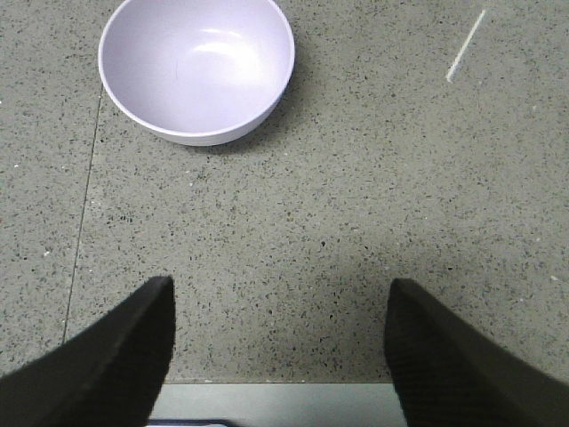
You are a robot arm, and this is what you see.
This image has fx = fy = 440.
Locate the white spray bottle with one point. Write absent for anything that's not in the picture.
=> absent
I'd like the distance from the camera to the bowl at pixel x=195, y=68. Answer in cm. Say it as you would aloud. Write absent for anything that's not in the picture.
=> Thirty-five centimetres.
